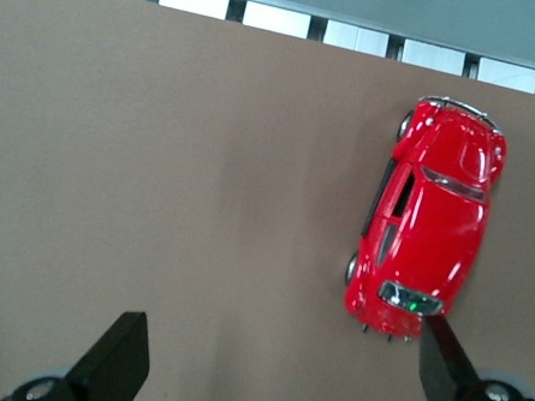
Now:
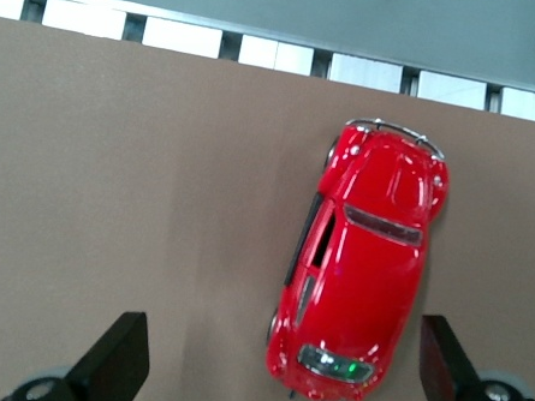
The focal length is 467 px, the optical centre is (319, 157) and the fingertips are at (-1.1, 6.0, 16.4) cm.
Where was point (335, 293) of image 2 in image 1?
[415, 238]
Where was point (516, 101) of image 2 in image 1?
out of view
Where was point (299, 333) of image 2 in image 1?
[380, 273]
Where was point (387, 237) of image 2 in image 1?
[458, 194]
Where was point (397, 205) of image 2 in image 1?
[464, 170]
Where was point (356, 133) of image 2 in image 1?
[429, 108]
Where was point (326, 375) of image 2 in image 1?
[401, 308]
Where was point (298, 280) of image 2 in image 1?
[377, 230]
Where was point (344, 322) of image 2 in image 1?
[420, 263]
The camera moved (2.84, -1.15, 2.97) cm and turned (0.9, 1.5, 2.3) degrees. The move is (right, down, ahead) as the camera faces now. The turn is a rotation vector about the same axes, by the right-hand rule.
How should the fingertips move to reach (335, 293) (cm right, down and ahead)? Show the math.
In image 1: (415, 238)
Lens distortion: small
With the camera's turn undone = (415, 238) rotated by (-0.9, -1.5, -2.3) degrees = (406, 241)
Parallax in x = 406 − 335 = 71 px
Pixels from centre = 406 − 319 = 87 px
Depth = (focal length × move right − pixels from centre × move ahead) / parallax = (467 × 2.84 − 87 × 2.97) / 71 = (1326.28 − 258.39) / 71 = 1067.89 / 71 = 15.0 cm
Right of the camera = (x − centre x) × depth / focal length = (335 − 319) × 15.0 / 467 = 0.5 cm
Down from the camera = (y − centre y) × depth / focal length = (293 − 157) × 15.0 / 467 = 4.4 cm
Offset = (right, down, depth) − fingertips = (0.5, 4.4, 15.0) − (-1.1, 6.0, 16.4) = (1.6, -1.6, -1.4) cm
Would closing now pinch that exact spot? maybe
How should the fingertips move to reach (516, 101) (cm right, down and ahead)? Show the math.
In image 1: out of view, so can't triangulate
Depth by eye ≈ 21.0 cm
Right of the camera = (x − centre x) × depth / focal length = (516 − 319) × 21.0 / 467 = 8.9 cm
Down from the camera = (y − centre y) × depth / focal length = (101 − 157) × 21.0 / 467 = -2.5 cm
Offset = (right, down, depth) − fingertips = (8.9, -2.5, 21.0) − (-1.1, 6.0, 16.4) = (10.0, -8.5, 4.6) cm
Would closing now pinch that exact spot? no
